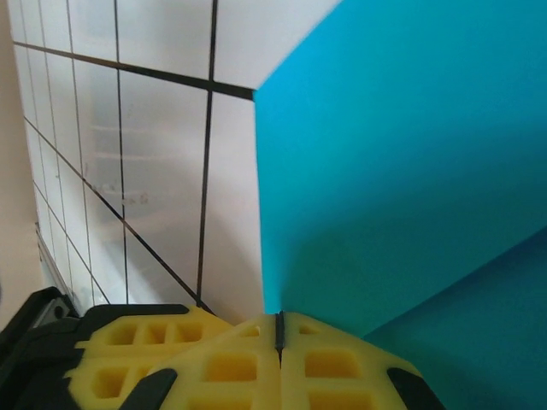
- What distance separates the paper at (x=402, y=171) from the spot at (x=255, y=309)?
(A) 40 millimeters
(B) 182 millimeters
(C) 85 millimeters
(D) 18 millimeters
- (C) 85 millimeters
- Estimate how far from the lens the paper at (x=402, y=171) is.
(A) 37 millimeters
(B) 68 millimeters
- (B) 68 millimeters
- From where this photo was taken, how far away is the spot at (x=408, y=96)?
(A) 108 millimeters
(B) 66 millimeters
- (B) 66 millimeters
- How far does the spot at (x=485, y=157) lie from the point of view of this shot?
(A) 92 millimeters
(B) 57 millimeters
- (B) 57 millimeters
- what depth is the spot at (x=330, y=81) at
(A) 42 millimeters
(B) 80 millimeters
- (B) 80 millimeters
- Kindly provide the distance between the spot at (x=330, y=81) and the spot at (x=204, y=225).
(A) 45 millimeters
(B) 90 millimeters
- (B) 90 millimeters
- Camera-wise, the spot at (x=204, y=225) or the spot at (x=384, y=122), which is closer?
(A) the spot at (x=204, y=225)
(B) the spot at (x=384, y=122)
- (B) the spot at (x=384, y=122)
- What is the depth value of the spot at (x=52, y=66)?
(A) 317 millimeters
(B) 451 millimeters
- (A) 317 millimeters
